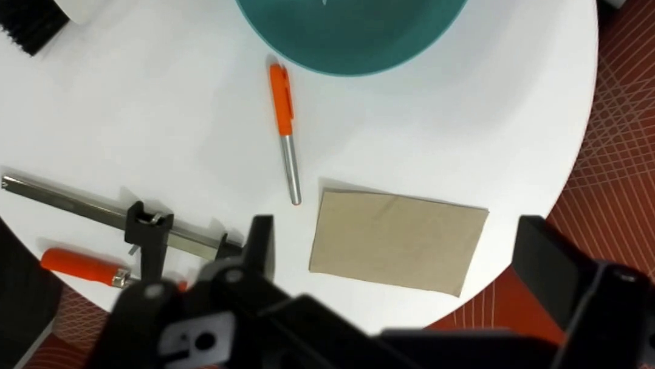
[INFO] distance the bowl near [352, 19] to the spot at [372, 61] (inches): 2.3
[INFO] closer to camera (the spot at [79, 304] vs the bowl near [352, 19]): bowl near [352, 19]
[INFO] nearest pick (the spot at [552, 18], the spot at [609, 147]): spot at [552, 18]
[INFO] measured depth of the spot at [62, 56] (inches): 15.5
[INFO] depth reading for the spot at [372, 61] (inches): 13.2
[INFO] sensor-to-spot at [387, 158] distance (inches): 17.0
